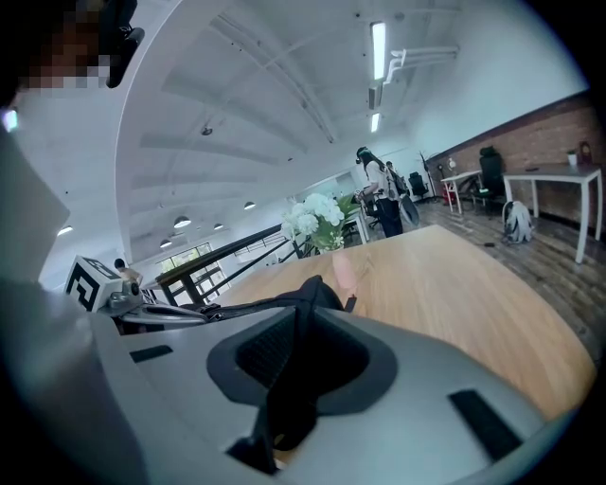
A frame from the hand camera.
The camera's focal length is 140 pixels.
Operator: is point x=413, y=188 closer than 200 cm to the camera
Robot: No.
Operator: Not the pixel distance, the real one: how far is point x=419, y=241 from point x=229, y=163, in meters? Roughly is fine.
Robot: Best guess: 5.02 m.
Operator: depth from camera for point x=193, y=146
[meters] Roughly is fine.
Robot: About 2.51 m.
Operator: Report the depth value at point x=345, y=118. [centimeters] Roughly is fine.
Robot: Depth: 356 cm.
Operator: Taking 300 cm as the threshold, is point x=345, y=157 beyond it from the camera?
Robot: Yes.
